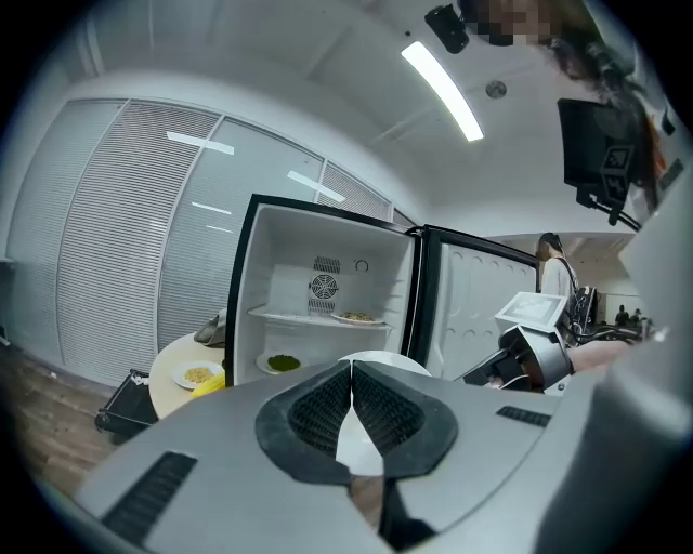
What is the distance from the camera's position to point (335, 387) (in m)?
0.084

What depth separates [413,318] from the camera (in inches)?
13.83

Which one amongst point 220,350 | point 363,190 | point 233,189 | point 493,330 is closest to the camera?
point 493,330

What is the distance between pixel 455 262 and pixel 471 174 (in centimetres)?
325.8

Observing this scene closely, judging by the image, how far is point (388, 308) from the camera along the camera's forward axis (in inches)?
17.72

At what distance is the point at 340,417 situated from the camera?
0.088 metres

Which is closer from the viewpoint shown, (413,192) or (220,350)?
(220,350)

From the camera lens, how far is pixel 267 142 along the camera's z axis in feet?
3.982

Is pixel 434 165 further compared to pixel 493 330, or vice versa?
pixel 434 165

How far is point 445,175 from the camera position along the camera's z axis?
2634 millimetres

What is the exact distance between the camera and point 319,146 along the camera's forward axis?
155.0 cm

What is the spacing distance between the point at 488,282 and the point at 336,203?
1693 mm

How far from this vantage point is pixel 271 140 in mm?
1228

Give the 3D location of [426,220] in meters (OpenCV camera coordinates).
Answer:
(1.483, -1.104, 2.856)

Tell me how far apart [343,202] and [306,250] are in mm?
1477

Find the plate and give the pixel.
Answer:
(377,358)

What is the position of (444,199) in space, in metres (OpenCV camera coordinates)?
(1.822, -1.487, 2.668)

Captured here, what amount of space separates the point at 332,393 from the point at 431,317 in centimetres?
31.1
